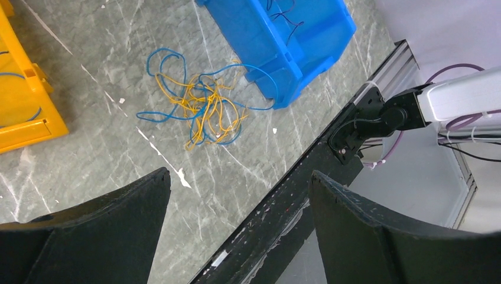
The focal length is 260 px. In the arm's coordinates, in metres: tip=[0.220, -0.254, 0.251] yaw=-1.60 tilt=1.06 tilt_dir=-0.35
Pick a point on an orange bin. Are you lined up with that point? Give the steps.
Orange bin: at (32, 123)
Spot straight below the gripper: (161, 167)
Gap right in the picture ≈ -0.136 m
Gap up in the picture ≈ 0.043 m
Picture right, in the arm's axes = (cos(yaw), sin(yaw)) = (cos(-1.60), sin(-1.60)) = (-0.029, -1.000)
Picture up, in the arm's axes = (-sin(yaw), cos(yaw)) = (1.000, -0.029)
Move = gap right · picture right + gap up · picture up = -0.136 · (-0.029, -1.000) + 0.043 · (1.000, -0.029) = (0.047, 0.135) m
Target = tip + move = (0.220, -0.254) + (0.047, 0.135) = (0.267, -0.119) m
Length of the move = √(0.047² + 0.135²) = 0.143 m
Lined up (within 0.02 m)? 0.143 ≥ 0.02, so no
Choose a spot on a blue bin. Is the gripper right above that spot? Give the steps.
Blue bin: at (244, 17)
Spot straight below the gripper: (161, 167)
Gap right in the picture ≈ 0.083 m
Gap up in the picture ≈ 0.204 m
Picture right, in the arm's axes = (cos(yaw), sin(yaw)) = (cos(-1.60), sin(-1.60)) = (-0.029, -1.000)
Picture up, in the arm's axes = (-sin(yaw), cos(yaw)) = (1.000, -0.029)
Move = gap right · picture right + gap up · picture up = 0.083 · (-0.029, -1.000) + 0.204 · (1.000, -0.029) = (0.202, -0.089) m
Target = tip + move = (0.220, -0.254) + (0.202, -0.089) = (0.422, -0.343) m
Length of the move = √(0.202² + (-0.089)²) = 0.221 m
Lined up (within 0.02 m)? 0.221 ≥ 0.02, so no
